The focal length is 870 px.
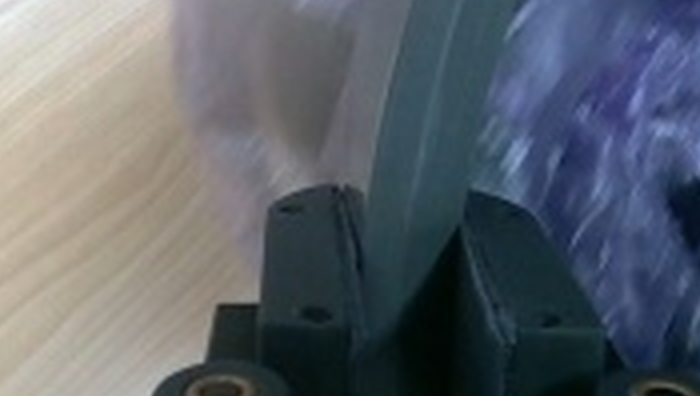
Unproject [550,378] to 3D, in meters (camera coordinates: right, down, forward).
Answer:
(0.018, 0.016, 0.078)

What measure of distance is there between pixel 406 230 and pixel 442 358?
16 mm

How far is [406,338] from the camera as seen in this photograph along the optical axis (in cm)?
9.5

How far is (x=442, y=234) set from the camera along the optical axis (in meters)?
0.094

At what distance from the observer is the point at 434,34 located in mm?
88

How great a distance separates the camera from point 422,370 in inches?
3.80

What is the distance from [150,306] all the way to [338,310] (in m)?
0.320

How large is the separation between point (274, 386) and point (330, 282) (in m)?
0.016

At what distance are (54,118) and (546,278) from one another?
1.024ft

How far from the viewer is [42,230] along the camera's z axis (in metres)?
0.368

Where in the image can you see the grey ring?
(430, 114)

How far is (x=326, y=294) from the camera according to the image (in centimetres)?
8.5

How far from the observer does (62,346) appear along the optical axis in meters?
0.380

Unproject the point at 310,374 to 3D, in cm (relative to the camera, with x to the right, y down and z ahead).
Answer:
(-0.4, 1.6, 8.1)

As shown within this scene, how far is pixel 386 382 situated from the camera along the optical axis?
0.313 ft
